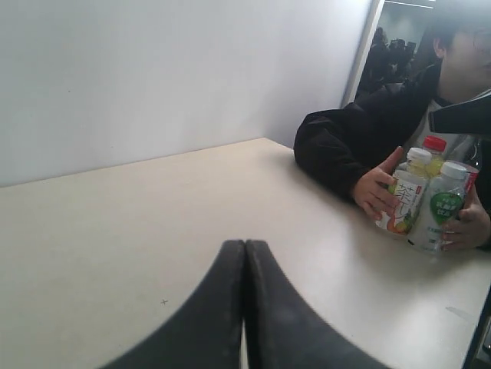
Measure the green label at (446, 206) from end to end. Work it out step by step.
True size ≈ 4.6 cm
Opposite edges: (438, 194), (453, 217)
Size in pixels = √((453 - 438)² + (217 - 194)²) = 27 px
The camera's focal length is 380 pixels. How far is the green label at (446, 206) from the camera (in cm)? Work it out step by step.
Depth = focal length × true size / size in pixels = 380 × 4.6 / 27 = 64.7 cm
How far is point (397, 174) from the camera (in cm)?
68.5
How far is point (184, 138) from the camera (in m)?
0.943
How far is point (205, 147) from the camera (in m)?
1.014
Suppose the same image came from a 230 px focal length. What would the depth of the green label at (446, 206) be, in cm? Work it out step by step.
Depth = focal length × true size / size in pixels = 230 × 4.6 / 27 = 39.2 cm
